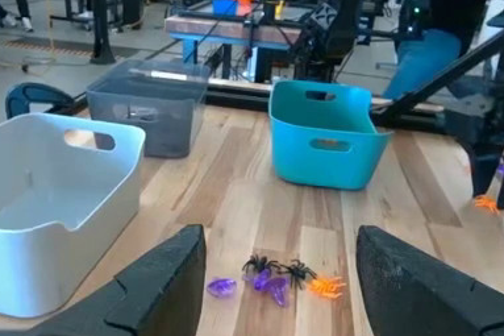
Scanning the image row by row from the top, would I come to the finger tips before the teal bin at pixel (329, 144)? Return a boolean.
false
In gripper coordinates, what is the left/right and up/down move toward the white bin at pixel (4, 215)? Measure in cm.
left by 24.5, down by 12.1
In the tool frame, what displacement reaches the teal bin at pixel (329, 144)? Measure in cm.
right by 8.8, down by 8.7, forward by 40.1
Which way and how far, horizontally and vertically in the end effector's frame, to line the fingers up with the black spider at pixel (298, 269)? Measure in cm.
right by 3.4, down by 15.1
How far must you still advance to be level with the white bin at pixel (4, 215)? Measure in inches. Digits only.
10.7
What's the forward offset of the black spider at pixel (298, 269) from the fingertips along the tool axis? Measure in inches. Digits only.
8.9
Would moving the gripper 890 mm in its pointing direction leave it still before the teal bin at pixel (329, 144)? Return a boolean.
false
